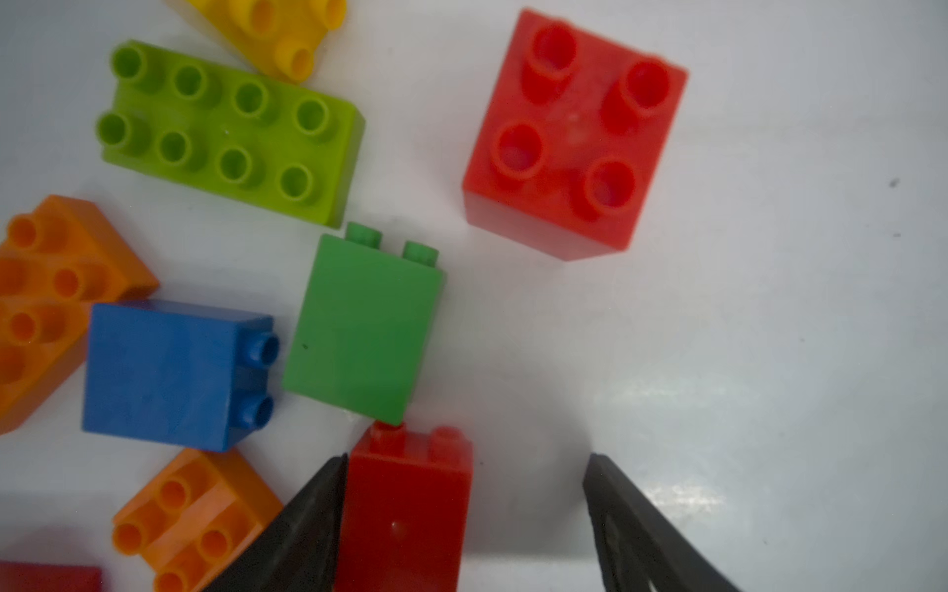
1. If the gripper were directly over the blue brick at pixel (164, 375) but should be over the red square brick at pixel (570, 139), which way should it shift to correct the error, right or left?
Right
2. If you scatter-plot the objects' pixel coordinates on matplotlib's default y-up axes without inverting them, which of the green brick at pixel (365, 327) or the lime long brick at pixel (231, 134) is plotted higher?
The green brick
3. If the arm picks up objects in order from the right of the image to the left, which does it grab first, the lime long brick at pixel (231, 134) or the red square brick at pixel (570, 139)?
The red square brick
4. A sideways reach starts at the blue brick at pixel (164, 375) and ends at the green brick at pixel (365, 327). Which image direction is that, left or right?
Right
